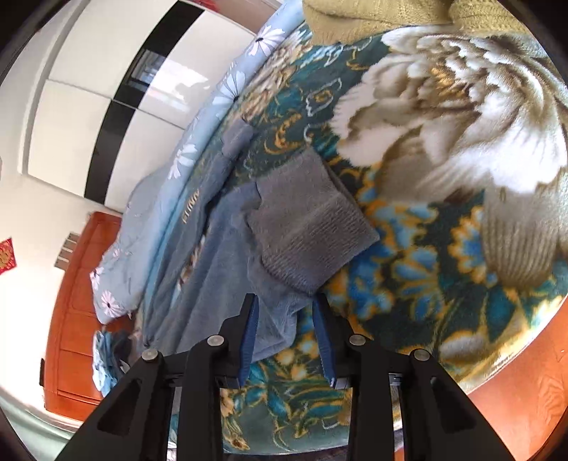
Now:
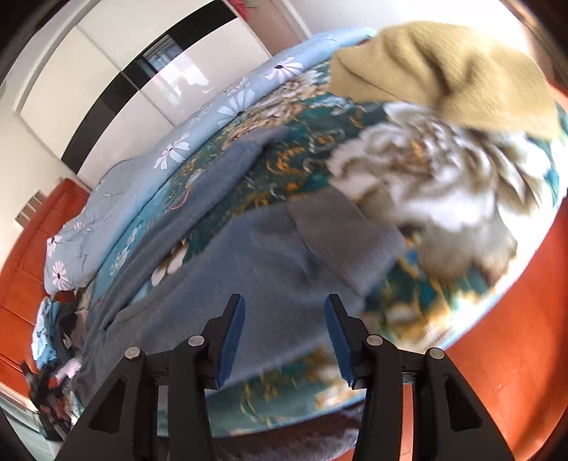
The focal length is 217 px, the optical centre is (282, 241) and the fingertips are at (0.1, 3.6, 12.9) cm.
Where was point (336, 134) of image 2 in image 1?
[333, 86]
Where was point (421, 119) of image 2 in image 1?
[432, 40]
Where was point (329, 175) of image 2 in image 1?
[334, 139]
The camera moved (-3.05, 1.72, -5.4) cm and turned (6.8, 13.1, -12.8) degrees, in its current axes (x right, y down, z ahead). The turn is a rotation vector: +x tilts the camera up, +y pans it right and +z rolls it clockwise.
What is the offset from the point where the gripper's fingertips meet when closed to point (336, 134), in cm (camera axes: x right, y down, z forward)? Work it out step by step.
In image 1: (333, 86)
Lens distortion: too large to triangulate
Depth by eye ≈ 25.2 cm
Right of the camera ≈ 7.1 cm
Down from the camera ≈ -14.0 cm
Offset = (right, down, depth) - fingertips = (7.1, -14.0, 25.2) - (0.1, 3.6, 12.9) = (7.0, -17.6, 12.3) cm
Between the fingers? no
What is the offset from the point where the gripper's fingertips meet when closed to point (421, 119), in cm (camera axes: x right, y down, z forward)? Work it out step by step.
In image 1: (432, 40)
Lens distortion: too large to triangulate
Depth by eye ≈ 18.7 cm
Right of the camera ≈ 16.6 cm
Down from the camera ≈ -14.5 cm
Offset = (right, down, depth) - fingertips = (16.6, -14.5, 18.7) - (0.1, 3.6, 12.9) = (16.5, -18.1, 5.8) cm
Between the fingers? no
